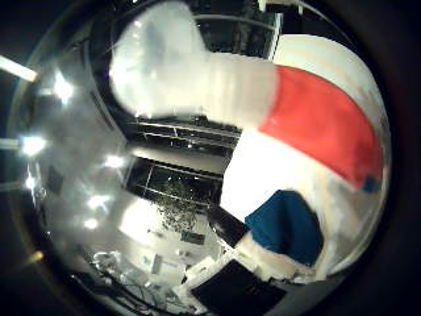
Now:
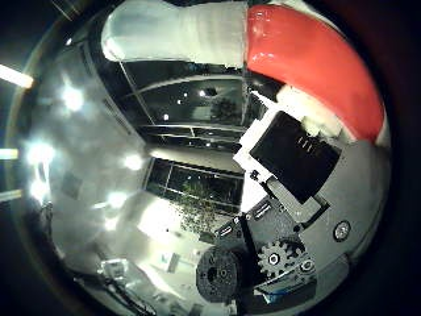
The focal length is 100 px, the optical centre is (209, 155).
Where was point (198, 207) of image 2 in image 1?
[179, 206]
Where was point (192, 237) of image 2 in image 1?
[174, 237]
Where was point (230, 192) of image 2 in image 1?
[211, 193]
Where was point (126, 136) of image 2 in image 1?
[109, 132]
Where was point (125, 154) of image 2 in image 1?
[107, 151]
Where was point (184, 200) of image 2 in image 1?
[165, 200]
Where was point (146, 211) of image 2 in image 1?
[127, 211]
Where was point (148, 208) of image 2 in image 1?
[128, 208]
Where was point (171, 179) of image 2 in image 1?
[151, 179]
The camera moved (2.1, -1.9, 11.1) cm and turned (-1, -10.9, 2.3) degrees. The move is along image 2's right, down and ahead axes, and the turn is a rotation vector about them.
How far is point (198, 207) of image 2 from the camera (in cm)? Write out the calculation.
Same point in image 1: (179, 206)
Lens distortion: too large to triangulate
Depth ≈ 235.7 cm
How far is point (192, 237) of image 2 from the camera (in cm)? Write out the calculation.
Same point in image 1: (174, 237)
Lens distortion: too large to triangulate
Depth ≈ 261.4 cm
